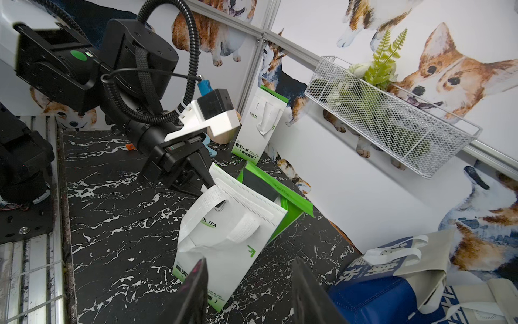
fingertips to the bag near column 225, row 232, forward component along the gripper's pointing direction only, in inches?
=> Close to 4.9 inches.
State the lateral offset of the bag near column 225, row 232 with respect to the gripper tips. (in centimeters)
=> Estimate: 3.8 centimeters to the left.
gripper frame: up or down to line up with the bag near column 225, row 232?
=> Go down.
